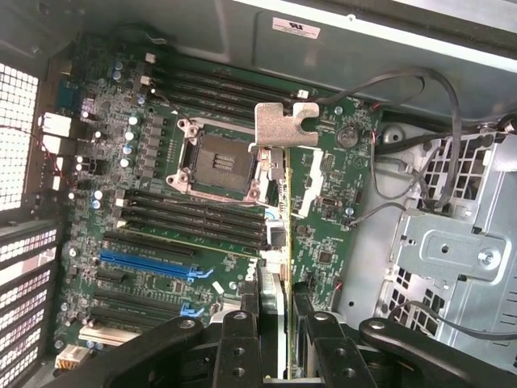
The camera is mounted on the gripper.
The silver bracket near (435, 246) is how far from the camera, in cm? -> 24.6 cm
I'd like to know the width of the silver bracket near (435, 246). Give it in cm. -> 4.9 cm
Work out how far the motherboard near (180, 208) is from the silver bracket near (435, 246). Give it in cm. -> 22.7 cm
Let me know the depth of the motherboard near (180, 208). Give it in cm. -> 31.4 cm
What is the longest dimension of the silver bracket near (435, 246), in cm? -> 8.8 cm
